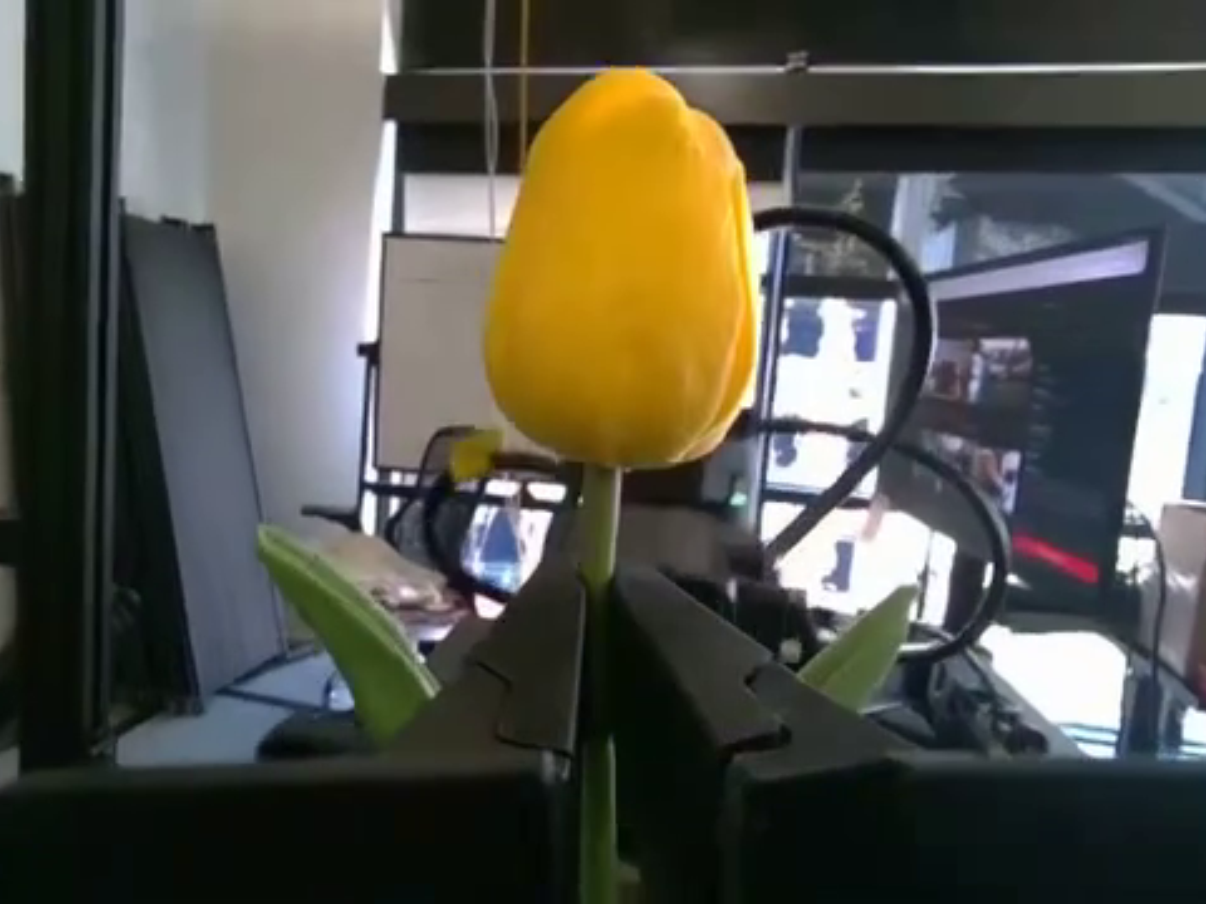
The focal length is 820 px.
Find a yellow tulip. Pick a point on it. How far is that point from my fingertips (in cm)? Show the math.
Where the fingertips would meet: pixel (608, 590), depth ≈ 10.9 cm
Yellow tulip: pixel (621, 274), depth ≈ 9.0 cm
Ahead = object depth - fingertip depth = 9.0 - 10.9 = -1.9 cm
Right of the fingertips ≈ 0.0 cm
Down from the fingertips ≈ -3.8 cm
Total distance = √(ahead² + right² + down²) = √((-1.9)² + 0.0² + (-3.8)²) = 4.2 cm
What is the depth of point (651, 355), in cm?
9.0
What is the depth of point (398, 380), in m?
3.163
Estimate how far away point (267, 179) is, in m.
3.320
